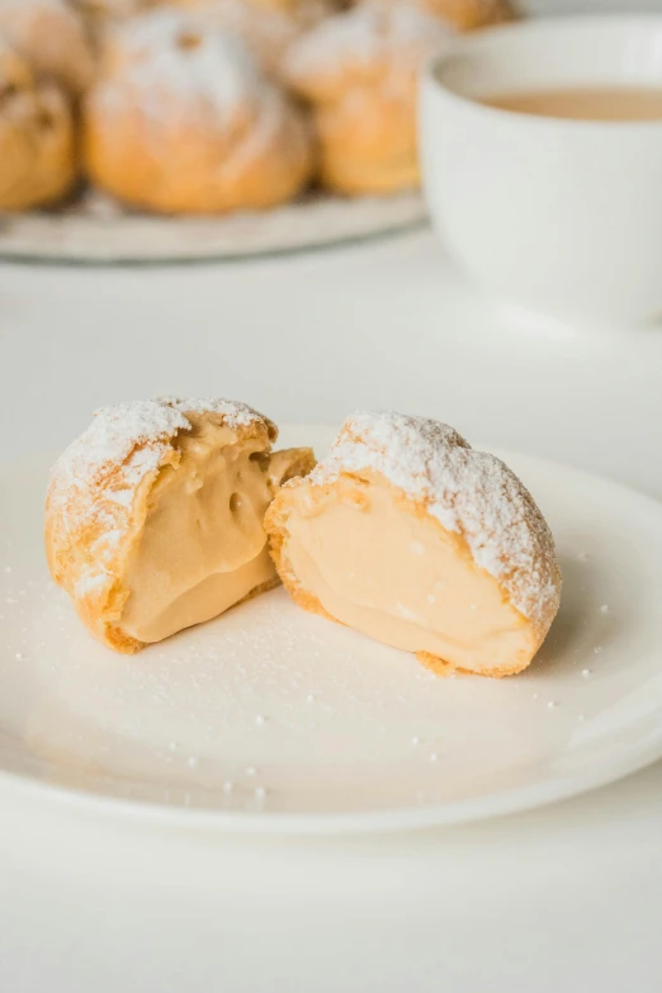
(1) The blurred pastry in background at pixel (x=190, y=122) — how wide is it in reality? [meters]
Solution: 0.060 metres.
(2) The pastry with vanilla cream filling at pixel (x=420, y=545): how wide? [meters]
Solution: 0.056 metres.
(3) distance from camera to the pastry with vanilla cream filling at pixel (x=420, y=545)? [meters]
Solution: 0.394 metres.
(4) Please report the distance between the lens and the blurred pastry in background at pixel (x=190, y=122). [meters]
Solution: 0.634 metres.
